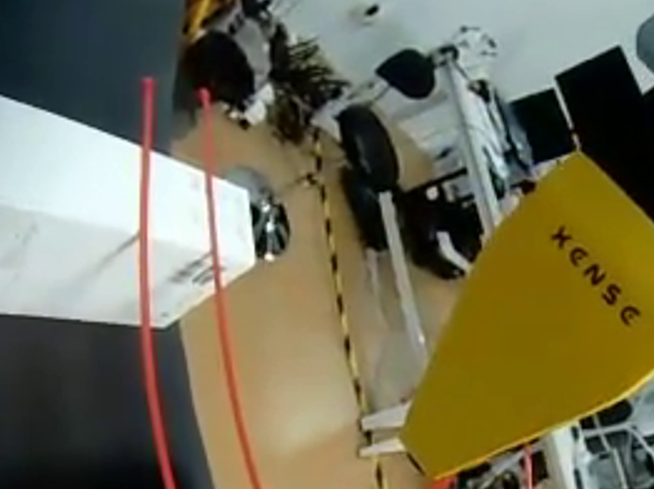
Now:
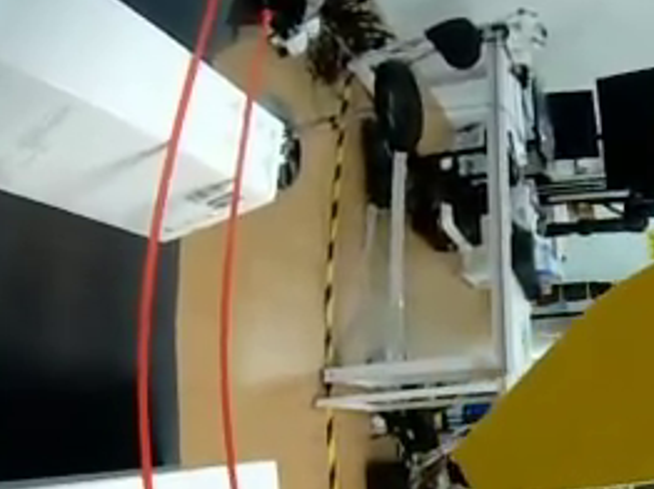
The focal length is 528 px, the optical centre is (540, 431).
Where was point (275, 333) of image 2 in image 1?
[304, 393]
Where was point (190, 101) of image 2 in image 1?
[150, 190]
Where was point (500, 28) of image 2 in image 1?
[448, 50]
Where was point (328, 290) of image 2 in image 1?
[346, 342]
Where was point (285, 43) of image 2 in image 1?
[244, 115]
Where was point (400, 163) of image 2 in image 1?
[387, 203]
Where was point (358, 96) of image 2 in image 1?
[328, 148]
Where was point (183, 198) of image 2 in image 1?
[168, 282]
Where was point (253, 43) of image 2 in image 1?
[212, 123]
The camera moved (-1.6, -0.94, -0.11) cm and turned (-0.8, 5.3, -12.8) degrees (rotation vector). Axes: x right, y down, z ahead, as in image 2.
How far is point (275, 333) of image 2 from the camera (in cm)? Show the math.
In image 1: (304, 393)
Lens distortion: too large to triangulate
Depth ≈ 158.8 cm
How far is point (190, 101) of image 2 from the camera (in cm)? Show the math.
In image 1: (150, 190)
Lens distortion: too large to triangulate
Depth ≈ 18.7 cm
